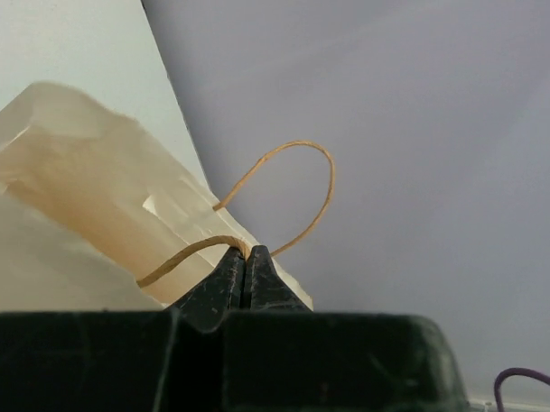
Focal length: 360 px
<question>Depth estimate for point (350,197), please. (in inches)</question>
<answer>27.7 inches</answer>
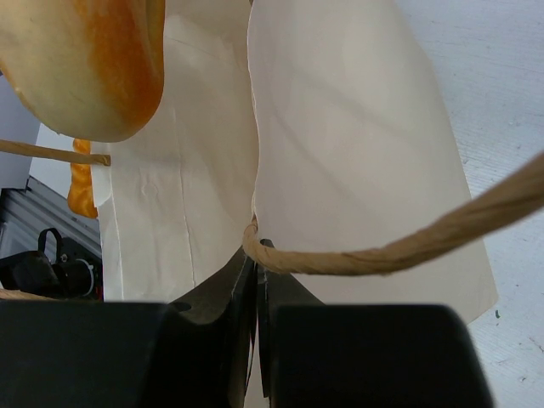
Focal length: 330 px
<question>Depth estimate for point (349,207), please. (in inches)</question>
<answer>14.6 inches</answer>
